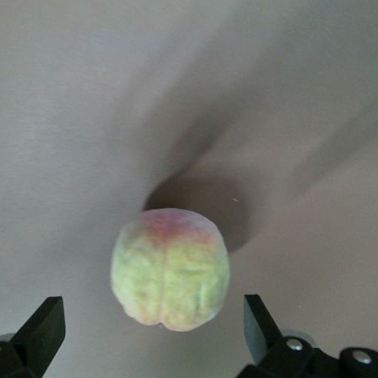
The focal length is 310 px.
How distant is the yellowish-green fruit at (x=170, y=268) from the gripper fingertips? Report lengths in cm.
2.1 centimetres
